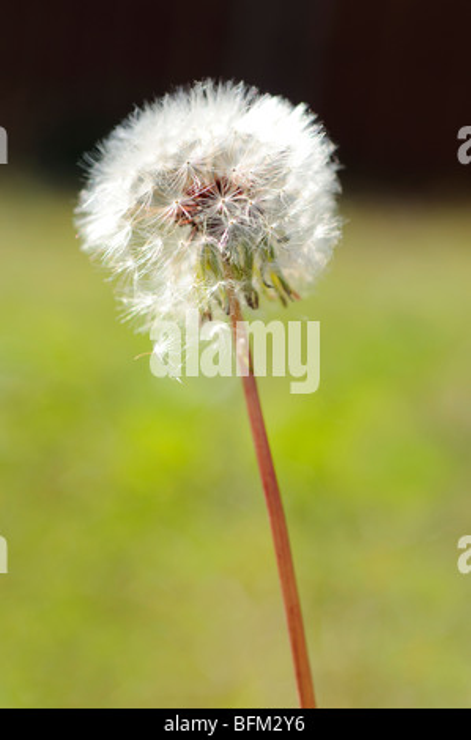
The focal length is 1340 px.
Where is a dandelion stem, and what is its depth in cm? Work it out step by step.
Position in the image: (274, 507)
Opposite edges: (227, 281), (312, 706)
Size in pixels = sqrt((312 - 227)^2 + (706 - 281)^2) = 433 px
Physical size: about 7.3 cm
Distance = focal length * physical size / size in pixels = 1340 * 7.3 / 433 = 22.6 cm
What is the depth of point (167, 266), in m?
0.25
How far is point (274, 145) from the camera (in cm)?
25.1
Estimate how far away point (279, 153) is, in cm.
25.1
